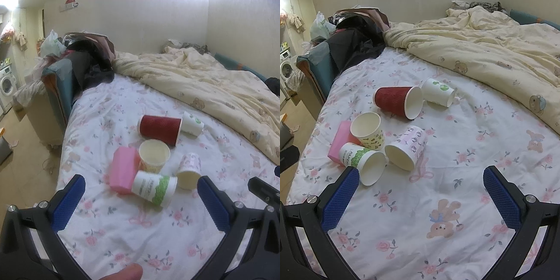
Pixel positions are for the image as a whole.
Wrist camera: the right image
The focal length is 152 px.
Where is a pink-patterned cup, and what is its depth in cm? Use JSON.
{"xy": [408, 147], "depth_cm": 26.8}
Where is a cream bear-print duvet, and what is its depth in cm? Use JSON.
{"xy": [525, 58], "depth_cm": 44.3}
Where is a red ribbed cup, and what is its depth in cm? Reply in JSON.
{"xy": [397, 105], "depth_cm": 36.7}
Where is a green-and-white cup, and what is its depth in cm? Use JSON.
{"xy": [363, 161], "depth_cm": 24.6}
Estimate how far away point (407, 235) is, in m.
0.202
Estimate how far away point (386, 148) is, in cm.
28.2
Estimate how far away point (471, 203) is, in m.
0.230
